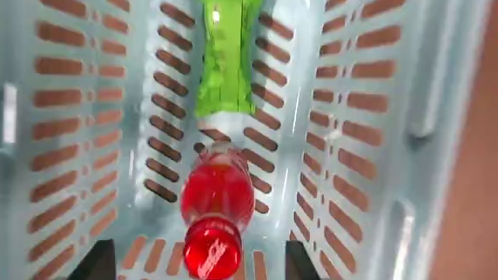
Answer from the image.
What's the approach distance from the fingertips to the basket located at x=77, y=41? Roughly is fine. 3 in
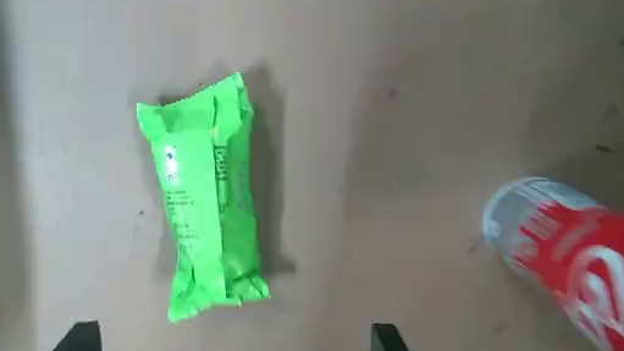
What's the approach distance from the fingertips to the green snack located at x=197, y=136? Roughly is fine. 3 in
